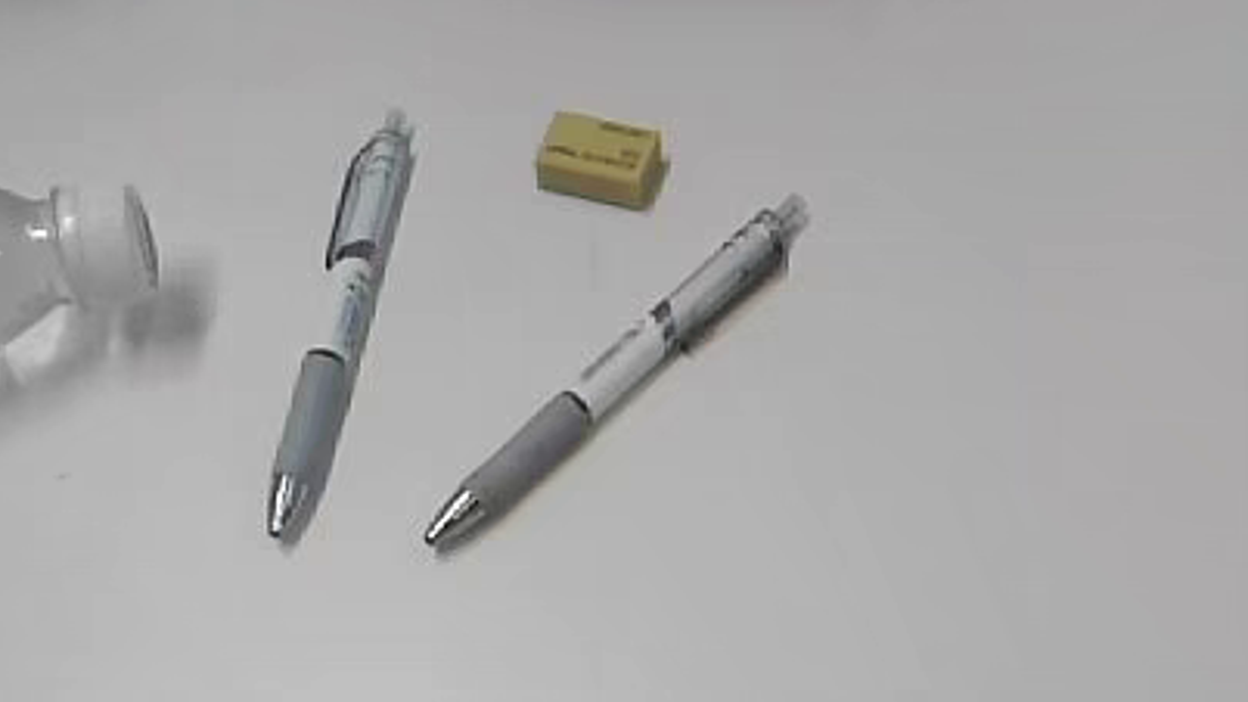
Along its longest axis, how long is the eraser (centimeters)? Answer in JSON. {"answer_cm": 3.5}
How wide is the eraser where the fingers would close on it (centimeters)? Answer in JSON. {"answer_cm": 2.3}
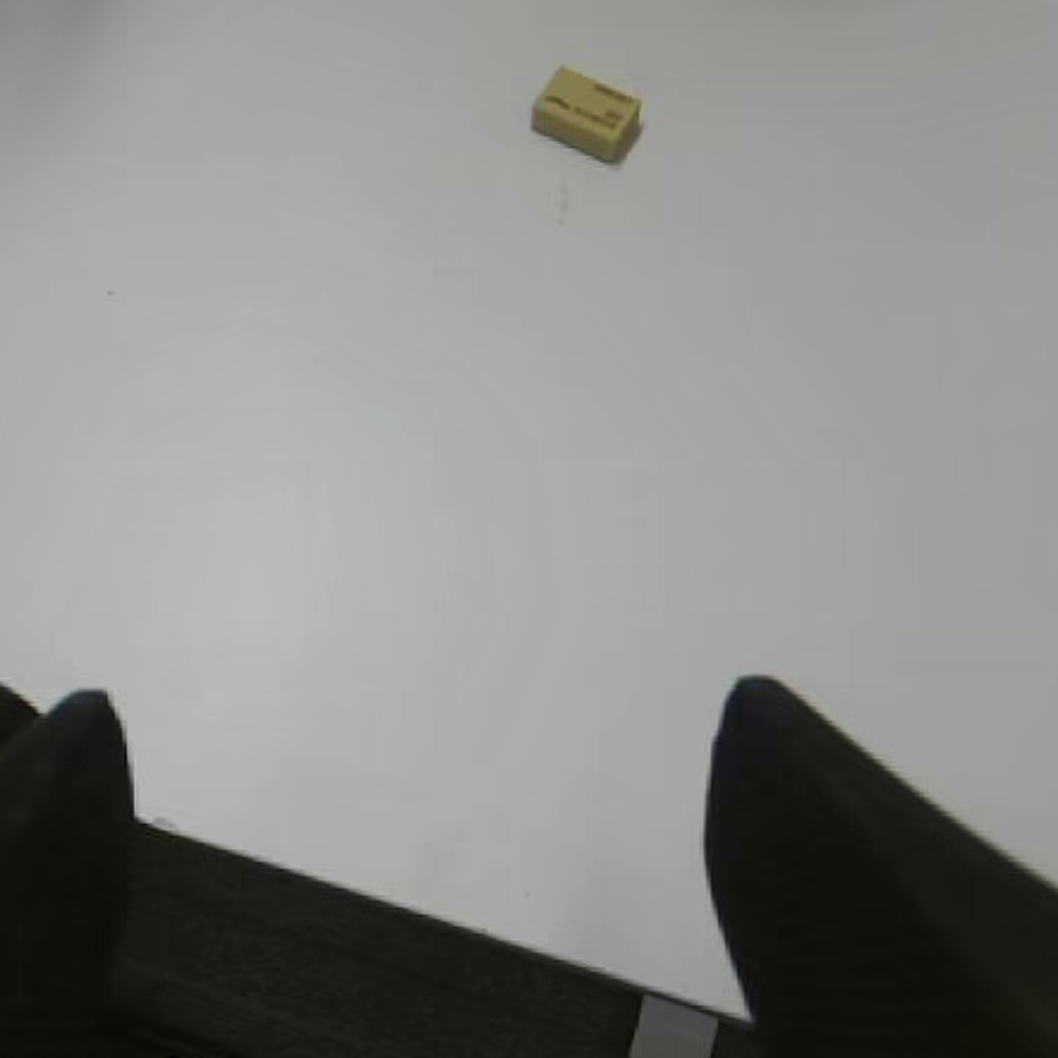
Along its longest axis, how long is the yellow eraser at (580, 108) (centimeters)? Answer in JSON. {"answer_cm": 3.4}
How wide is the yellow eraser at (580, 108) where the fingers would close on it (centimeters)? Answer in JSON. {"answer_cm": 2.2}
